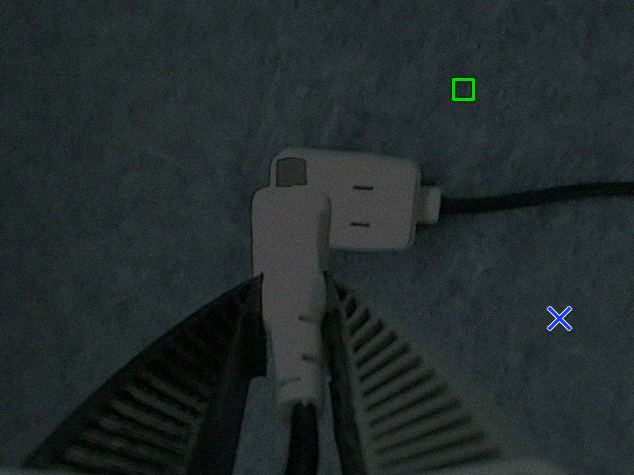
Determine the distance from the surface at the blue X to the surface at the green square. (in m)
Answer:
0.085 meters.
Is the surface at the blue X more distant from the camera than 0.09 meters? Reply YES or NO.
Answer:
YES.
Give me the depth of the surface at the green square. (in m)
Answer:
0.206 meters.
